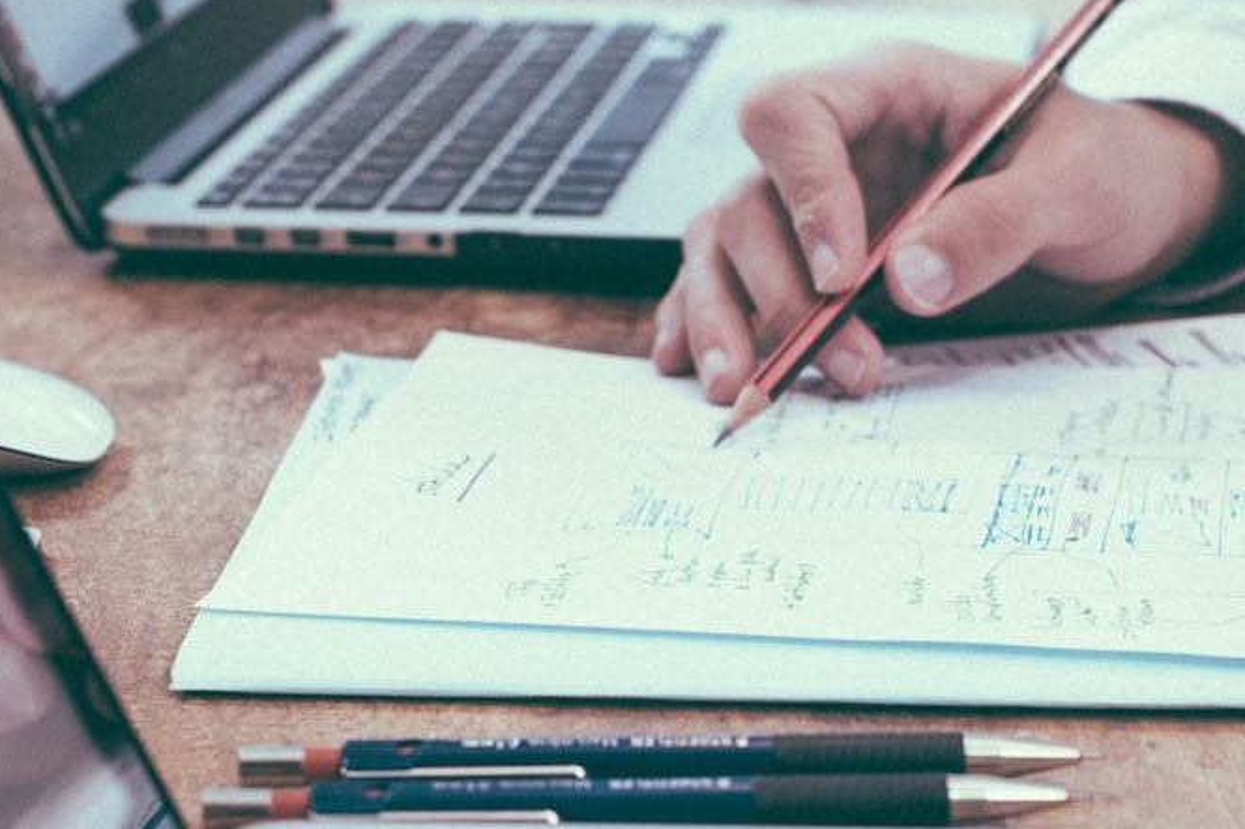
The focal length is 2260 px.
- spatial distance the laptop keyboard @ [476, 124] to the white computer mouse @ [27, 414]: 20.9 cm
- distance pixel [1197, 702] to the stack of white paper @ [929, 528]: 7.5 cm
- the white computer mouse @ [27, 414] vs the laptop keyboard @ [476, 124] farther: the laptop keyboard
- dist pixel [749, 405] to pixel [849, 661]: 10.4 cm
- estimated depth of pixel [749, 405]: 53.2 cm
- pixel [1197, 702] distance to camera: 43.5 cm
